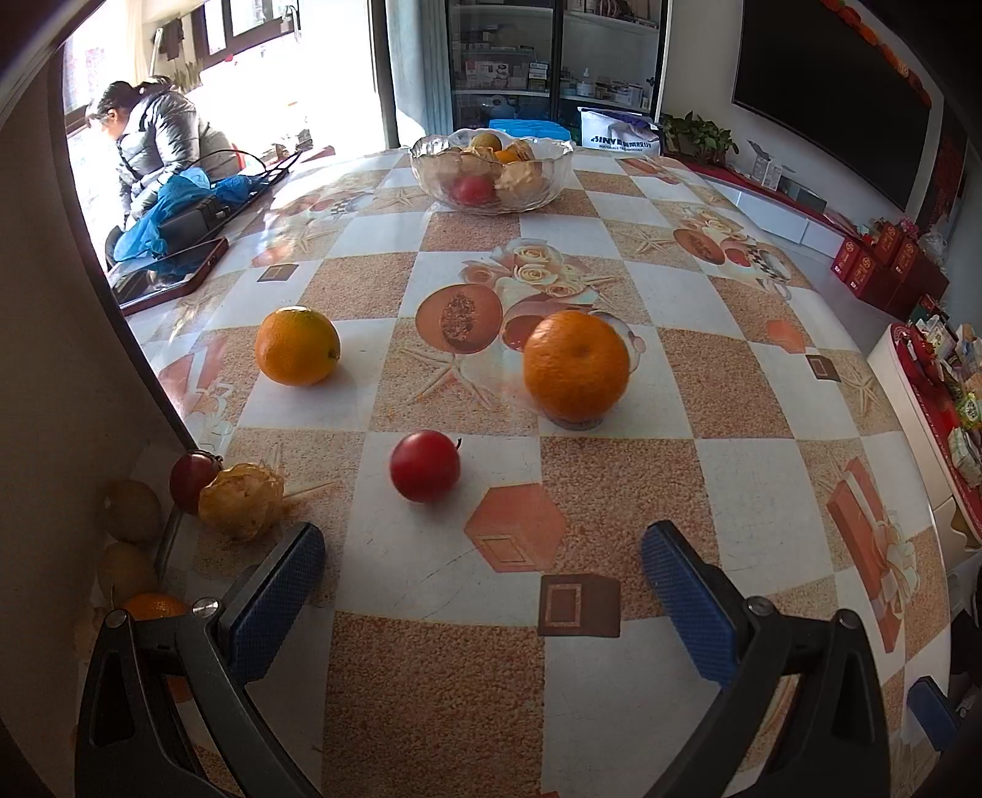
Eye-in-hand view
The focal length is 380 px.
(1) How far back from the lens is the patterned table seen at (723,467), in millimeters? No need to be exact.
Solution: roughly 125 mm
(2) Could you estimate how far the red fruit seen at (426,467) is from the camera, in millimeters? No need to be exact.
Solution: roughly 106 mm
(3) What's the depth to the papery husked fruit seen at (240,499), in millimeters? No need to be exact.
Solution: roughly 94 mm
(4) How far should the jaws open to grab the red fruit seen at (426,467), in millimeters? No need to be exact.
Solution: roughly 21 mm
